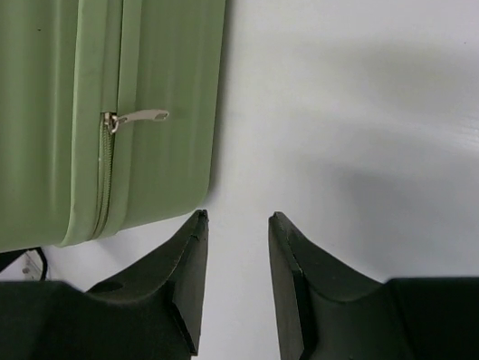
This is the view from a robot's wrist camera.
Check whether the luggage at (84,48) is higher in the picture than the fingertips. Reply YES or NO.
YES.
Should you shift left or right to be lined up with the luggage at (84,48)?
Left, judging by the image.
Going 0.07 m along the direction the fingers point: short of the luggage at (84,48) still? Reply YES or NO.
YES
